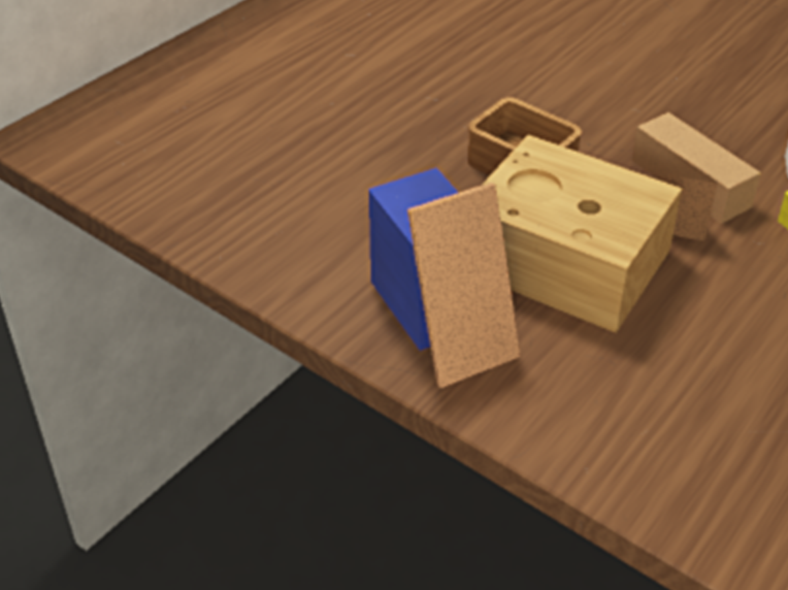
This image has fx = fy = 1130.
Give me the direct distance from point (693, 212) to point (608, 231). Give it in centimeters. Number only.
12.9
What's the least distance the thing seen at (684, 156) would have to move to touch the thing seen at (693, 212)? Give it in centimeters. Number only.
1.4
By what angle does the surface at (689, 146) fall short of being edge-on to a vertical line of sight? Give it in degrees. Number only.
89
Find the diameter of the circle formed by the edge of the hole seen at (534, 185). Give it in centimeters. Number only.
4.8
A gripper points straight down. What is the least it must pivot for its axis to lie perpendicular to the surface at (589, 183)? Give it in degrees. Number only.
0
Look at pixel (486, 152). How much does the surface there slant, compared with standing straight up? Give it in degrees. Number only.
0
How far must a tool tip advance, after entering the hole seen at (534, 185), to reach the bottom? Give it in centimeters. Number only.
0.7
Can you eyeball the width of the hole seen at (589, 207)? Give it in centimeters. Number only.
2.0
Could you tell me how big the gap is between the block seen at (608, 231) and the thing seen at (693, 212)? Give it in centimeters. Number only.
1.9
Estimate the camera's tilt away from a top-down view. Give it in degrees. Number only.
46
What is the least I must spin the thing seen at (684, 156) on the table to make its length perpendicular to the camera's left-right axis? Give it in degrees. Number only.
34
